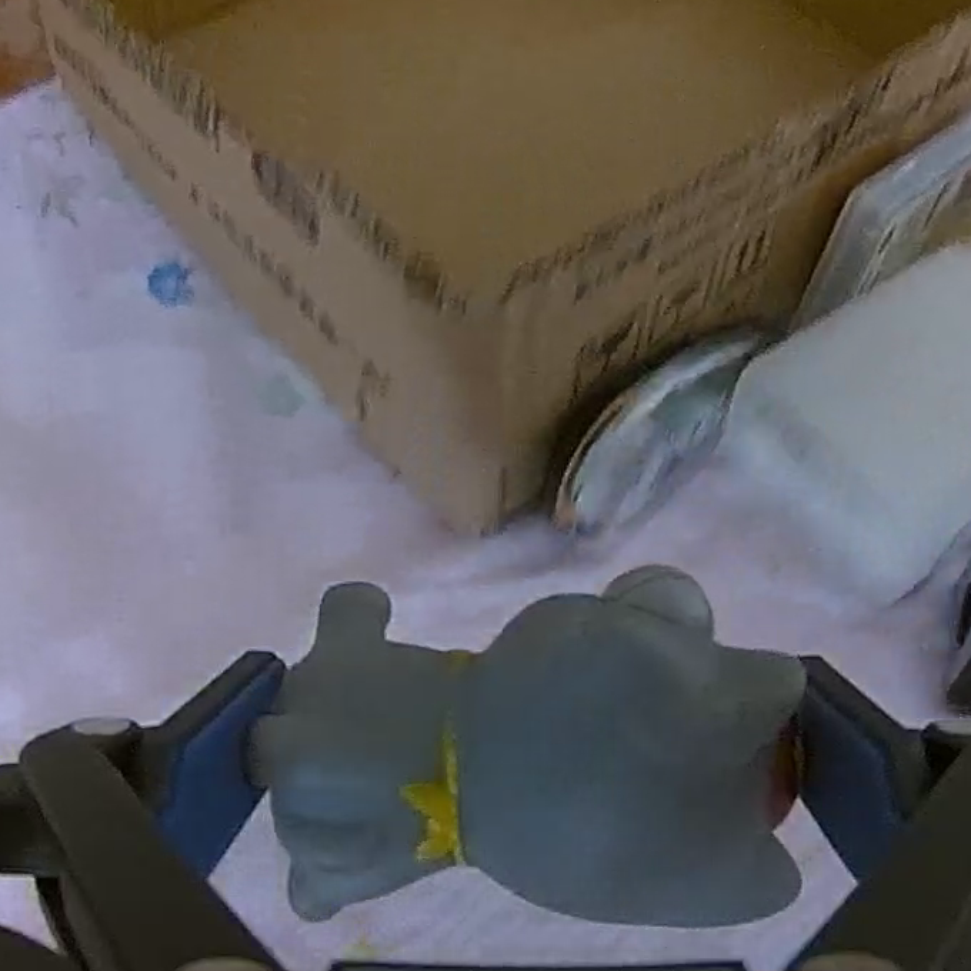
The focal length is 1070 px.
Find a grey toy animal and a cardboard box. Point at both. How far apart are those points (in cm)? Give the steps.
Grey toy animal: pixel (607, 760), depth: about 11.7 cm
Cardboard box: pixel (513, 90), depth: about 34.4 cm
Gap in the image plane: about 15.0 cm
Depth gap = 34.4 - 11.7 = 22.7 cm
Distance = sqrt(gap in the image plane^2 + depth gap^2) = sqrt(15.0^2 + 22.7^2) = 27.2 cm
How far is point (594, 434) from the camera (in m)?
0.225
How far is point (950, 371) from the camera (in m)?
0.237
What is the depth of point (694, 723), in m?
0.119
